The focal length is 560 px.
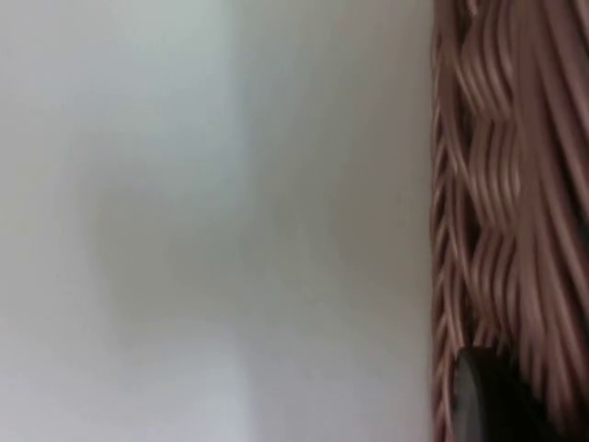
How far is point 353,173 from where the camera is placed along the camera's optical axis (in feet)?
0.480

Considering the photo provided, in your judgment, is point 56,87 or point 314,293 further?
point 314,293

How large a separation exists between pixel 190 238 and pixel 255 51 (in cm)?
4.7

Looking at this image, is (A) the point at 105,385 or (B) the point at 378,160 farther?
(B) the point at 378,160

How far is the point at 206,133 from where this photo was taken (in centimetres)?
13.1

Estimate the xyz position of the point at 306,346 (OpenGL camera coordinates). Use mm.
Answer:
(2, -30, -146)

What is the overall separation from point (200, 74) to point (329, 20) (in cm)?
3.6

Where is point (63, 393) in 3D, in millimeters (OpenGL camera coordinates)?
(-51, -35, -123)

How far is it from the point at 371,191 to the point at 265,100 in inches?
1.43

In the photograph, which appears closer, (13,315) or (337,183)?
(13,315)

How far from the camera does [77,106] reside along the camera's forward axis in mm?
120

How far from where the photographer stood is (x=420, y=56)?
150 mm

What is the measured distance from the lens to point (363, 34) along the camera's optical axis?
14.4cm

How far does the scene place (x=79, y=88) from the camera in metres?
0.120

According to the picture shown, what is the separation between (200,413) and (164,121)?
0.069 metres

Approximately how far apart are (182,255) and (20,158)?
0.128 feet

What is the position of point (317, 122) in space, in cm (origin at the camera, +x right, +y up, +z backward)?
(0.5, 2.7, -14.1)

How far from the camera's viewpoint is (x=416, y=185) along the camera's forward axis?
0.503 feet

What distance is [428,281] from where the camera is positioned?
0.158m

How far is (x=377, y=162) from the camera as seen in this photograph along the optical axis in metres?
0.148

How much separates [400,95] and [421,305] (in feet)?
0.188
